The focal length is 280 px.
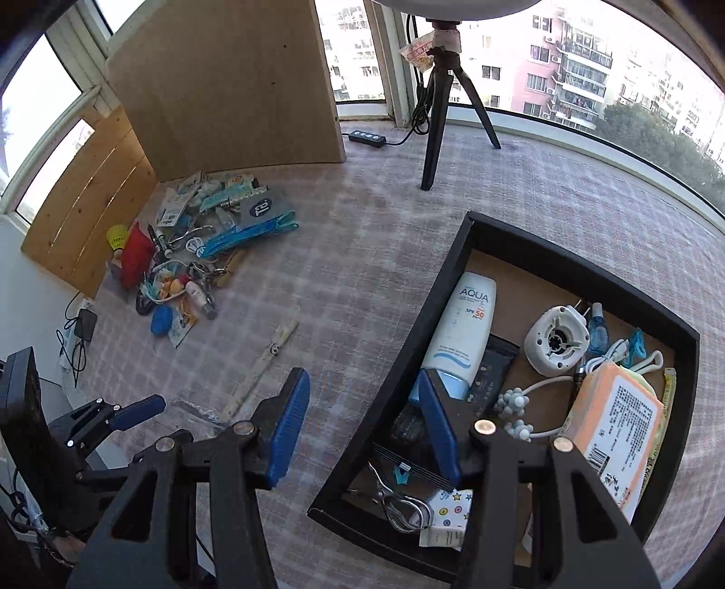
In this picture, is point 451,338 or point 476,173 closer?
point 451,338

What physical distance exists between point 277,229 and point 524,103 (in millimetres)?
459

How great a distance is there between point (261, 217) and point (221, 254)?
81 mm

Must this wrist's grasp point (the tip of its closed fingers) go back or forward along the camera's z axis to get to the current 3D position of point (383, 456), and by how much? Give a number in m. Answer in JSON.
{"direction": "forward", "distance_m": 0.080}

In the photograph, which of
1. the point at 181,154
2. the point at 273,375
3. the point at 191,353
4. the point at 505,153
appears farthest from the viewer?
the point at 181,154

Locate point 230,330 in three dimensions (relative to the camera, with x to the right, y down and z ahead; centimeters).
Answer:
(-16.4, 3.6, 31.6)

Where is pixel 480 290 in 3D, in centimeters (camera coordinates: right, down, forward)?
(11.0, -1.0, 24.5)

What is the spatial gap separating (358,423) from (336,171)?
1.143 ft

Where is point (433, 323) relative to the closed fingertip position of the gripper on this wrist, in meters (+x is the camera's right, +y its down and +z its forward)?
(0.059, -0.017, 0.106)

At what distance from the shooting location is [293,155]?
0.408 meters

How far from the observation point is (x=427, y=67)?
243 mm

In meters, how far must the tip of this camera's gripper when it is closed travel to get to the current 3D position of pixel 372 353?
0.143

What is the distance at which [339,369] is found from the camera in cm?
27.1

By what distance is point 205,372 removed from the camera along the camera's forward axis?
0.300 metres

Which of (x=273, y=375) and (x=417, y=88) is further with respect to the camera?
(x=417, y=88)

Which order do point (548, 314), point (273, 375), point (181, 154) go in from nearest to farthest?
1. point (548, 314)
2. point (273, 375)
3. point (181, 154)

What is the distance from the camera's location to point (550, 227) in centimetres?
28.4

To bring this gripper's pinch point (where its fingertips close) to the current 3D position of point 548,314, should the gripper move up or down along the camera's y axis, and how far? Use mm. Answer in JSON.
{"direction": "up", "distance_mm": 25}

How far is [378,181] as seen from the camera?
365 mm

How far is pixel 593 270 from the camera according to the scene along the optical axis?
0.205 meters

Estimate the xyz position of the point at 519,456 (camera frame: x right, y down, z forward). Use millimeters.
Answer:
(44, 44, 61)

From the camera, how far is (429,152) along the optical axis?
0.307 metres

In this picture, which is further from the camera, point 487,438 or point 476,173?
point 476,173

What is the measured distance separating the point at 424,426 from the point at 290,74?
45.1cm

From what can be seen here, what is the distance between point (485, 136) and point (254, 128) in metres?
0.386

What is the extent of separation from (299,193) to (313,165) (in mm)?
66

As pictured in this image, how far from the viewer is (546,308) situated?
0.247 m
